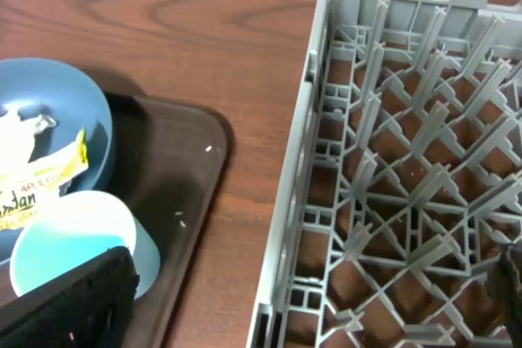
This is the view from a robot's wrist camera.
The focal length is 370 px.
(1) How far is the brown serving tray @ [170, 133] from the end effector fingertips, in millimeters?
Solution: I estimate 312 mm.
(2) What about the light blue cup @ [87, 223], within 310 mm of the jaw tips?
Solution: yes
